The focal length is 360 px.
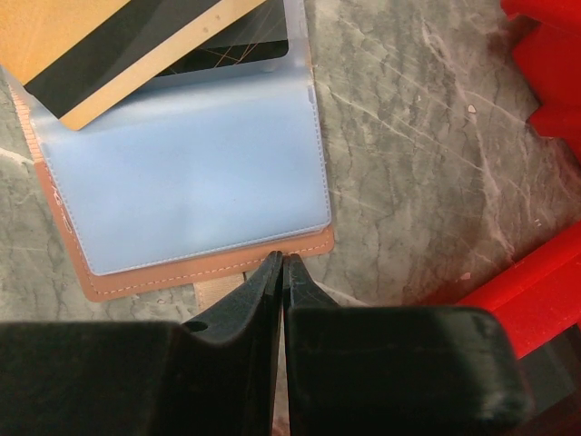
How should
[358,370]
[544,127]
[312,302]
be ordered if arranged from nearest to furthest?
[358,370], [312,302], [544,127]

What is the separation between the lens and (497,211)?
0.545 ft

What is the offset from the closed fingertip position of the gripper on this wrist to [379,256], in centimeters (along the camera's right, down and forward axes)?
(4.0, 0.2, 1.4)

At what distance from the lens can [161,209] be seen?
135mm

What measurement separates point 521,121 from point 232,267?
0.140m

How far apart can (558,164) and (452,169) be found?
0.054 meters

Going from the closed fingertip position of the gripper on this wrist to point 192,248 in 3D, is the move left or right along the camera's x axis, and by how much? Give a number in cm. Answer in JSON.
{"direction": "left", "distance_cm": 3.9}

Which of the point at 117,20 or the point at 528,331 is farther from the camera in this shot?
the point at 528,331

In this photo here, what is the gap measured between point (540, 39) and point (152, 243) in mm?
162

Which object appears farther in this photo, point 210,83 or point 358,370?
point 210,83

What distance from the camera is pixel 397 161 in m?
0.151

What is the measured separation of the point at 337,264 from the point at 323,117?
6.5cm

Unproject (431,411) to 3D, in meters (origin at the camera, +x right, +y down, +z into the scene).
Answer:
(0.011, 0.016, 0.029)

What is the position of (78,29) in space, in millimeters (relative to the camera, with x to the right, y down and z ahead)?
(-65, -55, 104)

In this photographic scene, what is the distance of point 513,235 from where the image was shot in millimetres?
172

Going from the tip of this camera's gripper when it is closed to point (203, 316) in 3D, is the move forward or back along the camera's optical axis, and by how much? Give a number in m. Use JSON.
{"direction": "back", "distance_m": 0.067}

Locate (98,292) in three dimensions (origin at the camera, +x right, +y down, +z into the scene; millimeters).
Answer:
(-82, 32, 146)

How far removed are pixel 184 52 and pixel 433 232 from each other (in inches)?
4.96

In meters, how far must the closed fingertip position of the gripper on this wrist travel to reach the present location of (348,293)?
0.038

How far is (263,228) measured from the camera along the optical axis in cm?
14.5

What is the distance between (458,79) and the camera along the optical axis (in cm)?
14.5

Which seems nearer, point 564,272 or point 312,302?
point 312,302

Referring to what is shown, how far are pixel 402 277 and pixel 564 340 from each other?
98 millimetres

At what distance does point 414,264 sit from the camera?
16.8 cm

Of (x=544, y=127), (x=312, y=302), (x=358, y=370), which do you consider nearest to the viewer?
(x=358, y=370)

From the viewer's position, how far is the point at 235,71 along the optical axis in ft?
0.408

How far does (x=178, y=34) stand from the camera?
0.109 metres
